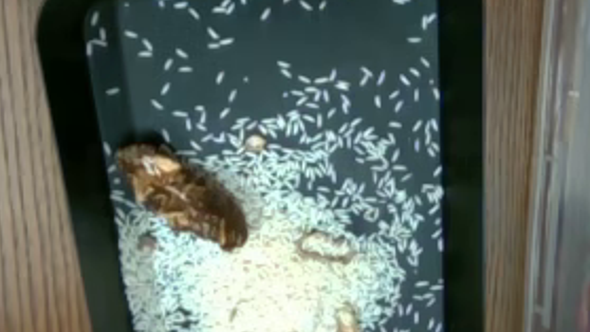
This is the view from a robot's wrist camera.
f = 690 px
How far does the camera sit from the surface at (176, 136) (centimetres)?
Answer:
33.6 centimetres
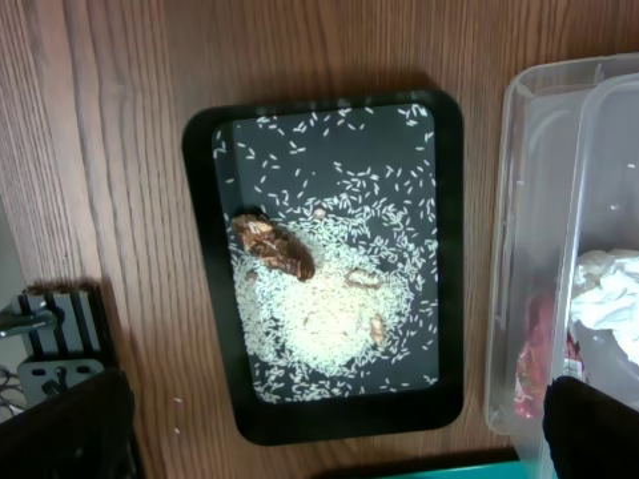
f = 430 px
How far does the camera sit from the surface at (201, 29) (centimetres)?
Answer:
30.1 centimetres
